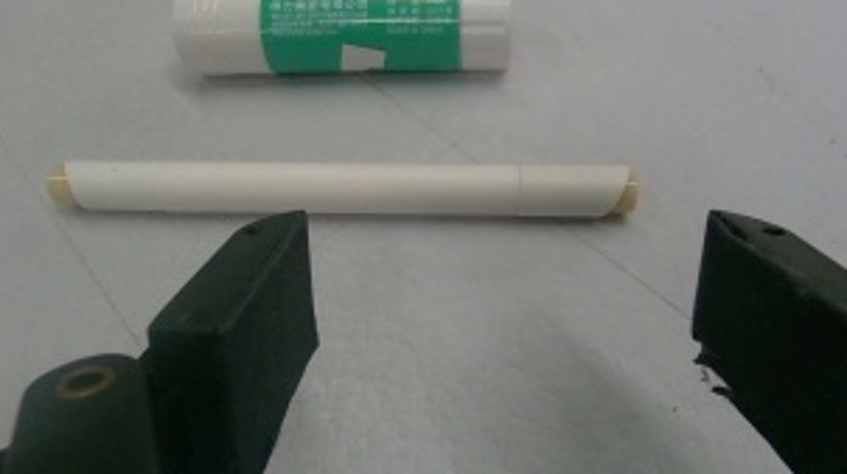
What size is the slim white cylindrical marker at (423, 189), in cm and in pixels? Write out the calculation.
Physical size ≈ 14.9 cm
Edges: (48, 186), (635, 192)
Size in pixels = √((635 - 48)² + (192 - 186)²) = 587 px
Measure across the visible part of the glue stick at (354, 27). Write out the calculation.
Physical size ≈ 9.6 cm
Edges: (175, 31), (508, 25)
Size in pixels = √((508 - 175)² + (31 - 25)²) = 333 px
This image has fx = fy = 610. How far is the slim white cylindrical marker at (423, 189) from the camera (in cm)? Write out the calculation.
Distance from the camera = focal length × physical size / size in pixels = 610 × 14.9 / 587 = 15.5 cm
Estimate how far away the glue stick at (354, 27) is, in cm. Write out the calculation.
Distance from the camera = focal length × physical size / size in pixels = 610 × 9.6 / 333 = 17.6 cm
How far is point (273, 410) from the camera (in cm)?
8.0
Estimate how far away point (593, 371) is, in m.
0.13
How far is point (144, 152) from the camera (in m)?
0.17
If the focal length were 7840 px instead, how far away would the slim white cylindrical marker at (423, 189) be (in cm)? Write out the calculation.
Distance from the camera = focal length × physical size / size in pixels = 7840 × 14.9 / 587 = 199.0 cm
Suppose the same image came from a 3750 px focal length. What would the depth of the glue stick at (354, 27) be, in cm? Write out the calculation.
Distance from the camera = focal length × physical size / size in pixels = 3750 × 9.6 / 333 = 108.1 cm
